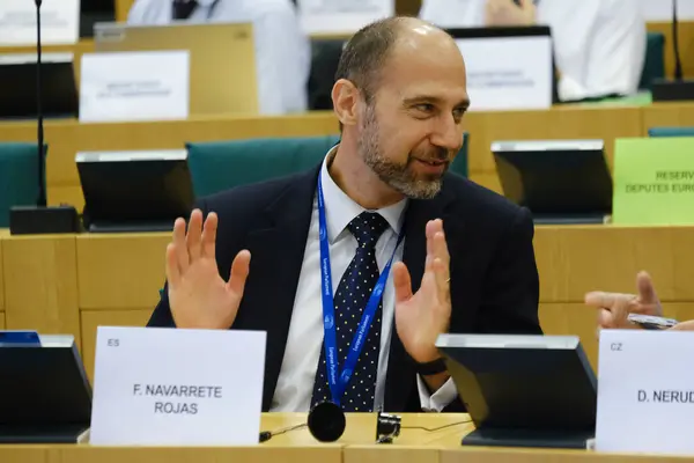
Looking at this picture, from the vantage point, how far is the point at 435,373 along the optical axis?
435 centimetres

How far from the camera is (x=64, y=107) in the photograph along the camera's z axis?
8931mm

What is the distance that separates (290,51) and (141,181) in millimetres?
4076

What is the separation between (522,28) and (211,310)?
4.56 metres

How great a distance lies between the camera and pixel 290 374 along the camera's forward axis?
179 inches

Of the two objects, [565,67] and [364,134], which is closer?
[364,134]

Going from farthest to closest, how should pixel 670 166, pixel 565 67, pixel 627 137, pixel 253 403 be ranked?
pixel 565 67
pixel 627 137
pixel 670 166
pixel 253 403

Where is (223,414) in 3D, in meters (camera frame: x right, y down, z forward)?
(-0.17, 0.26, 3.50)

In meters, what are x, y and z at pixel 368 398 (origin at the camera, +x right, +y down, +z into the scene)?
(0.04, 0.30, 4.44)

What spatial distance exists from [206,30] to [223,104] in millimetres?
288

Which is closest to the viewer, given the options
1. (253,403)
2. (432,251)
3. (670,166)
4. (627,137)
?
(253,403)

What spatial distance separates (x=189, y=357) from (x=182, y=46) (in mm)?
5678

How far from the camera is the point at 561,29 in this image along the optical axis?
10.7m

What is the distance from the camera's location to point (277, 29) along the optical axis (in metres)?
10.8

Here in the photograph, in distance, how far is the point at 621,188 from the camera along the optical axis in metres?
6.43

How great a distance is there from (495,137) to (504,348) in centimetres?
477

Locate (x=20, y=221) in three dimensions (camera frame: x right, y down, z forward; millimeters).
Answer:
(-893, -27, 6787)

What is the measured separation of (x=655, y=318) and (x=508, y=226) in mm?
741

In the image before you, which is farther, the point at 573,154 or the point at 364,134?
the point at 573,154

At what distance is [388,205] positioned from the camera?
477 centimetres

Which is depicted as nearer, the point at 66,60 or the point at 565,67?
the point at 66,60

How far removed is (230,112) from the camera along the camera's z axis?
30.3ft

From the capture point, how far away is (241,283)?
170 inches
